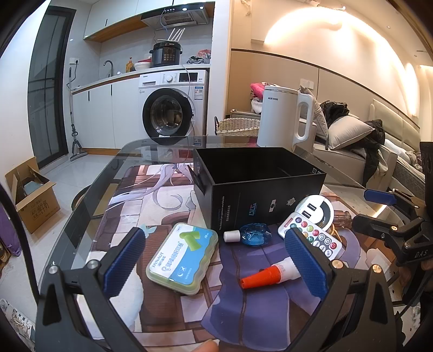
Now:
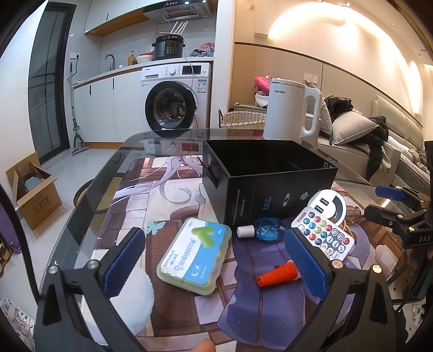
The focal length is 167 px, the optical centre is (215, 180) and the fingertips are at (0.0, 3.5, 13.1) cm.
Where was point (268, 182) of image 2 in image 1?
[254, 189]
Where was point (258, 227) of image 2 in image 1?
[243, 232]
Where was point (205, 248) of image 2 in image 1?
[191, 251]
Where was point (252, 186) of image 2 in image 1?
[237, 193]
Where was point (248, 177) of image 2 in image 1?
[232, 184]
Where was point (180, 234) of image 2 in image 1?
[168, 238]
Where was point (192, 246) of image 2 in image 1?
[179, 249]
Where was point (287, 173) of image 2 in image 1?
[272, 180]
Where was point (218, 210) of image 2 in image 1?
[206, 216]
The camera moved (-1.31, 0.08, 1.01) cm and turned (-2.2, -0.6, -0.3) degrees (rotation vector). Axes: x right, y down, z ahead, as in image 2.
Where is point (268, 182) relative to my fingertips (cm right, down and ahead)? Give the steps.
Match in image 1: (254, 189)
Lens distortion: too large to triangulate
Depth ≈ 16.9 cm
Right of the camera ≈ 5.6 cm
Down from the camera ≈ 0.2 cm
Offset = (right, down, depth) - fingertips = (5.6, 0.2, 16.9) - (0.0, 3.5, 13.1) = (5.6, -3.3, 3.8) cm
Is that point where the fingertips would close? no
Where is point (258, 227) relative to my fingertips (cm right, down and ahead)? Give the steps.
Match in image 1: (243, 232)
Lens distortion: small
With the camera's turn undone = (243, 232) rotated by (2.2, 0.6, 0.3) degrees = (244, 225)
Shift in x = 244 - 258 = -14 px
Pixels from centre = 244 - 215 = 29 px
Depth = (focal length · move right - pixels from centre · move ahead) / shift = (167 · (-1.31) - 29 · 1.01) / (-14) = (-218.77 - 29.29) / (-14) = -248.06 / (-14) = 17.7 cm
Right of the camera ≈ 4.7 cm
Down from the camera ≈ 5.3 cm
Offset = (right, down, depth) - fingertips = (4.7, 5.3, 17.7) - (0.0, 3.5, 13.1) = (4.7, 1.8, 4.6) cm
Is that point where the fingertips would close? no
